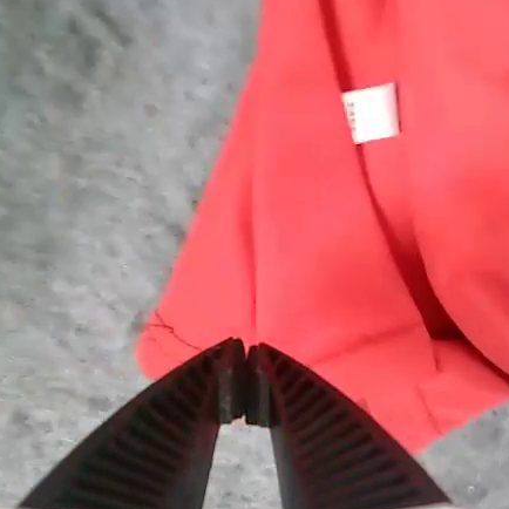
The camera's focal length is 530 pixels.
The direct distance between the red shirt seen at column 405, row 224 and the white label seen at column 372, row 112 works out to 0.04m.
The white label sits 0.17m from the camera.
